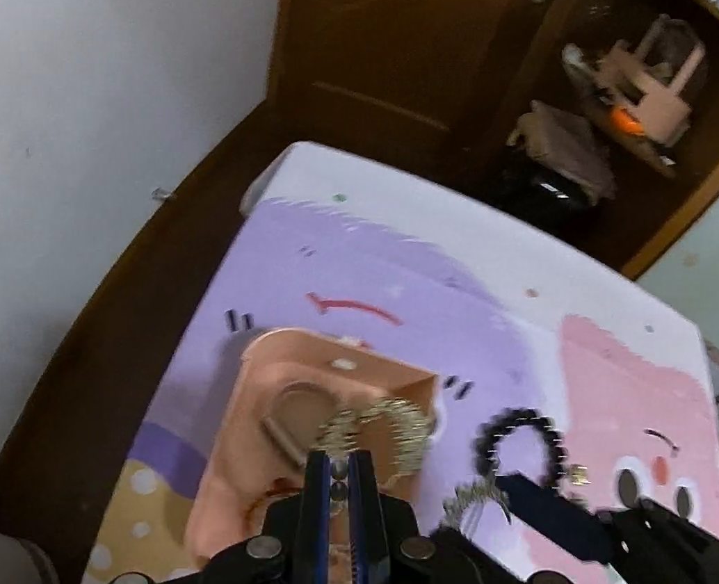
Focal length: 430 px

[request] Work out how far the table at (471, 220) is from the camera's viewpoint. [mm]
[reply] about 485 millimetres
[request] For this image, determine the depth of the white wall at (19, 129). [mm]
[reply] about 501 millimetres
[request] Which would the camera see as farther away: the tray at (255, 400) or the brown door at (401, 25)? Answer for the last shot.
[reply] the brown door
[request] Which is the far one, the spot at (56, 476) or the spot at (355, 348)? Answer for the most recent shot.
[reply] the spot at (56, 476)
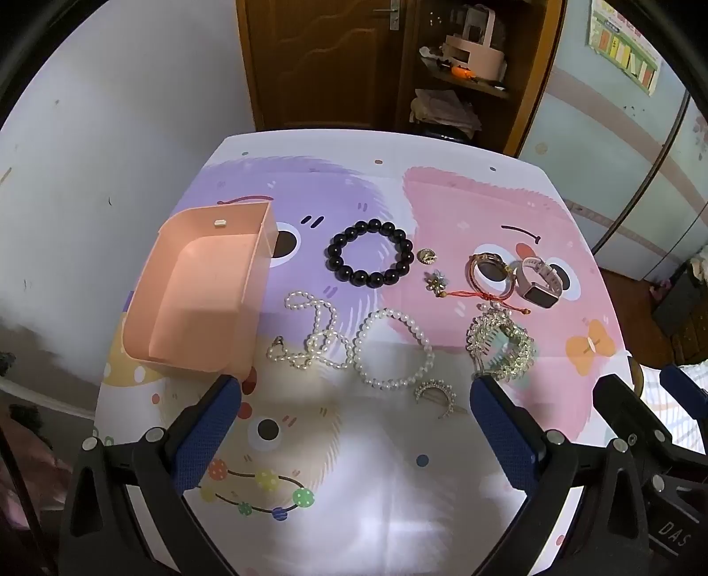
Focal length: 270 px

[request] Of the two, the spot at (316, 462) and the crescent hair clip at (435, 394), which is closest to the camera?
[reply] the spot at (316, 462)
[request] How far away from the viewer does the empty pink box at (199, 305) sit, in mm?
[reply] about 247 millimetres
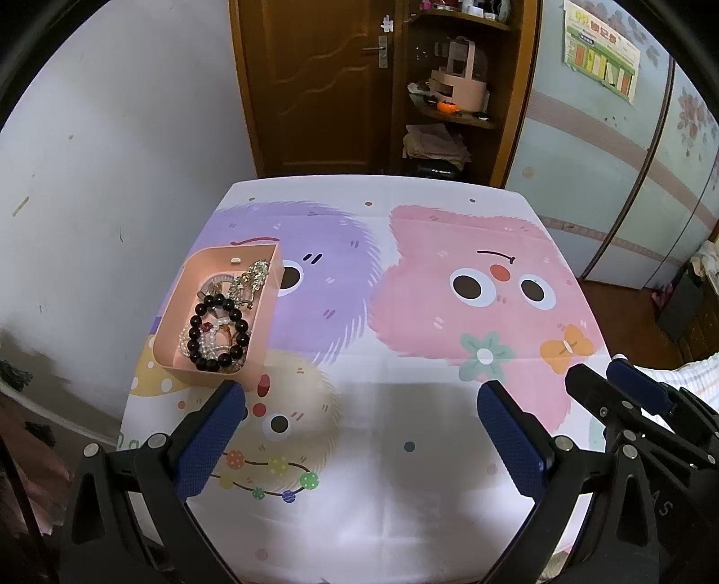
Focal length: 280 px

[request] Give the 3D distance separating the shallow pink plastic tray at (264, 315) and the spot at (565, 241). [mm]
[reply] about 1406 millimetres
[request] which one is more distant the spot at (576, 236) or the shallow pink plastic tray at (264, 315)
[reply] the spot at (576, 236)
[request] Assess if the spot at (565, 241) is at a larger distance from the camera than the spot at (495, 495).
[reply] yes
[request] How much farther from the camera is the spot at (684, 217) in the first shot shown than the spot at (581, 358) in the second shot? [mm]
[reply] 560 millimetres
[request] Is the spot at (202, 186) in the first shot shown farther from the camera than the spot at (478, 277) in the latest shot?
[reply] yes
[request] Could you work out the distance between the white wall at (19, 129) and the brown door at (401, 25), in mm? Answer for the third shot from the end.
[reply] about 1210 millimetres
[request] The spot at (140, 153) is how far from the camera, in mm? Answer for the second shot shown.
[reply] about 601 millimetres
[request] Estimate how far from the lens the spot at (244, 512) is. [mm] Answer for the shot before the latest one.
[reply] about 159 millimetres
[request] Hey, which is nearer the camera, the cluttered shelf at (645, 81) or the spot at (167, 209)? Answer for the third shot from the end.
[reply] the cluttered shelf at (645, 81)
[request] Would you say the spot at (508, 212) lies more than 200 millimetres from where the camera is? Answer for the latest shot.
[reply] yes
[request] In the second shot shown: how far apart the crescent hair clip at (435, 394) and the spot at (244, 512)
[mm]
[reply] about 192 millimetres
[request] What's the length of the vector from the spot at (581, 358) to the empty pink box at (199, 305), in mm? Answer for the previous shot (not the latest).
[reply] about 427 millimetres
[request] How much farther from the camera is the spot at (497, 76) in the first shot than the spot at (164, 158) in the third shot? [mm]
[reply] 575 millimetres
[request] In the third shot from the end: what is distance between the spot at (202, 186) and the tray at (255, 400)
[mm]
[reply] about 1177 millimetres
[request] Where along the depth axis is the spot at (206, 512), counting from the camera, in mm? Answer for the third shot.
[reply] about 183 millimetres
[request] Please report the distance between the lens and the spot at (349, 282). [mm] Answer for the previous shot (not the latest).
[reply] about 268 millimetres
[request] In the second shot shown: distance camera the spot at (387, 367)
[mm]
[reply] about 227 millimetres
